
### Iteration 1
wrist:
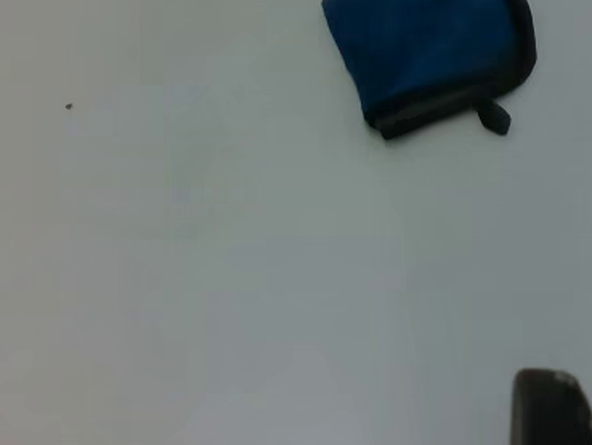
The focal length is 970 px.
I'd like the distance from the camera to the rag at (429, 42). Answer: 56.2 centimetres
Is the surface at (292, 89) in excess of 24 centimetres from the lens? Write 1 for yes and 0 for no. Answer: 1

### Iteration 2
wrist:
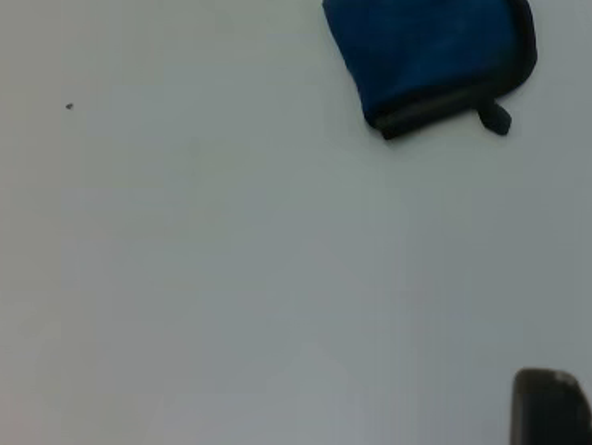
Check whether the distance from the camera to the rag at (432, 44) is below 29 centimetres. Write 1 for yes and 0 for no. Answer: 0
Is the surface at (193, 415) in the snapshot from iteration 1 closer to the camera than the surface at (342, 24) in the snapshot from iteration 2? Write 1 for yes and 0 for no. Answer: 1
